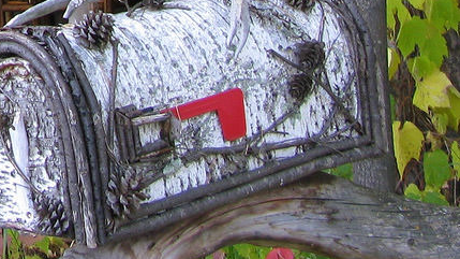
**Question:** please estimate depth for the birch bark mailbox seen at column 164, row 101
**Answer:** 1619 millimetres

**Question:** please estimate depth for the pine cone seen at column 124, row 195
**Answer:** 1575 millimetres

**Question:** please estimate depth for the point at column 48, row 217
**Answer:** 1590 millimetres

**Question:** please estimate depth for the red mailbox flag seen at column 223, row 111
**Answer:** 1671 millimetres

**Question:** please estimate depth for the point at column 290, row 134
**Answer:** 1770 millimetres

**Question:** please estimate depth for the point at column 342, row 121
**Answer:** 1845 millimetres

